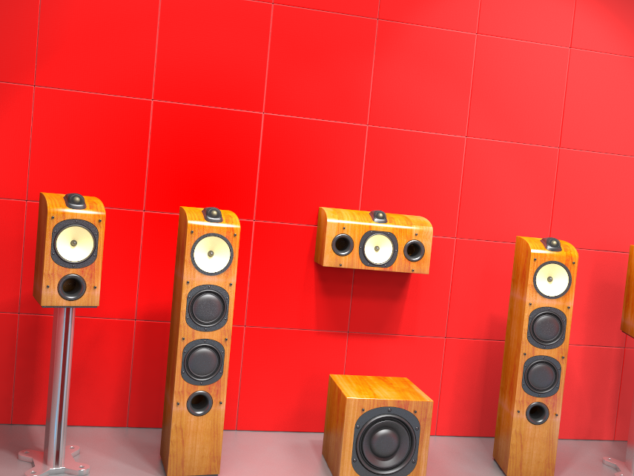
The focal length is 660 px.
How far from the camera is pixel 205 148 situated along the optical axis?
301 cm

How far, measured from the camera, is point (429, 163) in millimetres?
3201

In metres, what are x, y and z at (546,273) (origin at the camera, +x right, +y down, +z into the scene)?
(0.98, 0.15, 2.79)

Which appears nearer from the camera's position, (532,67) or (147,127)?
(147,127)

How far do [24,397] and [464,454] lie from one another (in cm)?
202

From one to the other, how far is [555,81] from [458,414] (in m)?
1.74

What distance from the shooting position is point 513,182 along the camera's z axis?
328cm

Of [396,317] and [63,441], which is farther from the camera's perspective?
[396,317]

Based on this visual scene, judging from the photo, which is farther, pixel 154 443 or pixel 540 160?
pixel 540 160

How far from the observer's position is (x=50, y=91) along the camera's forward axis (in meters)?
2.88

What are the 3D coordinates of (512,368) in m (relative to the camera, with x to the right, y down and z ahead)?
(0.86, 0.57, 2.87)

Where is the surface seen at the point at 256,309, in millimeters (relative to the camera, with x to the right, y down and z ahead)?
(-286, 337, 3096)

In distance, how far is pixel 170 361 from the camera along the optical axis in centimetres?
261

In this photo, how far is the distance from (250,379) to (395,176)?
3.91ft

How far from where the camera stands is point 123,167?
2.95 m

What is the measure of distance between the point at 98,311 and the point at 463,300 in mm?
1746

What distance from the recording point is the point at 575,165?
3.34 metres

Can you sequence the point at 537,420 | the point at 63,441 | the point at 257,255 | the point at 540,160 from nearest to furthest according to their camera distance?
the point at 63,441 < the point at 537,420 < the point at 257,255 < the point at 540,160

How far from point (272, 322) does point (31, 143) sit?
1337 millimetres

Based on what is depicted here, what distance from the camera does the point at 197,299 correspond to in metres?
2.49

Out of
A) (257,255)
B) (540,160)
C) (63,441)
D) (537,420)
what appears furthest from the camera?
(540,160)

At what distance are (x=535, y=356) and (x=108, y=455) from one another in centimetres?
183

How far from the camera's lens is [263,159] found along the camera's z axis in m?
3.06
